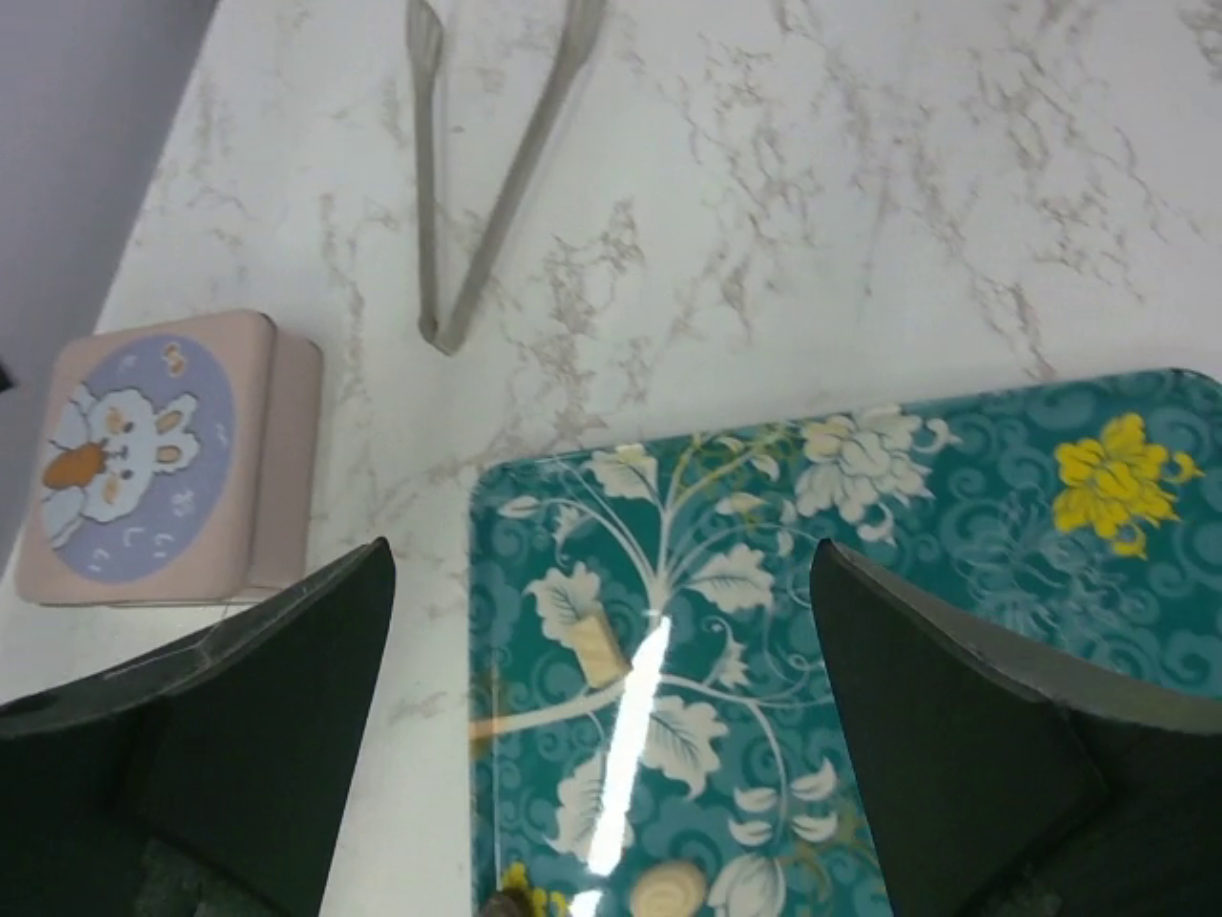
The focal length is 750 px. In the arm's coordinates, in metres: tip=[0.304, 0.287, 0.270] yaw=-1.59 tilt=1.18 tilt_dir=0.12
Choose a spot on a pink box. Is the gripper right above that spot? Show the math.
Pink box: at (180, 430)
Going straight down, the gripper lands at: (768, 636)
Offset right in the picture ≈ -0.344 m
Offset up in the picture ≈ 0.130 m
Picture right, in the arm's axes = (cos(yaw), sin(yaw)) = (cos(-1.59), sin(-1.59)) = (-0.019, -1.000)
Picture up, in the arm's axes = (-sin(yaw), cos(yaw)) = (1.000, -0.019)
Move = offset right × picture right + offset up × picture up = -0.344 × (-0.019, -1.000) + 0.130 × (1.000, -0.019) = (0.137, 0.342) m
Target = tip + move = (0.304, 0.287) + (0.137, 0.342) = (0.441, 0.629) m
Length of the move = √(0.137² + 0.342²) = 0.368 m
Lined up (within 0.02 m)? 0.368 ≥ 0.02, so no
